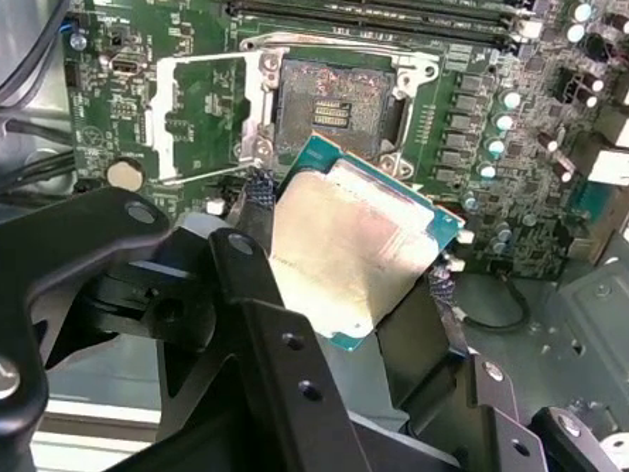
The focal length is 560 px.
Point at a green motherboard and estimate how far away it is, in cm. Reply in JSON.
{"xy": [208, 61], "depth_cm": 28.9}
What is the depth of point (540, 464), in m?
0.091
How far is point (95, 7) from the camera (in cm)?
27.6
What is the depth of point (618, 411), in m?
0.243
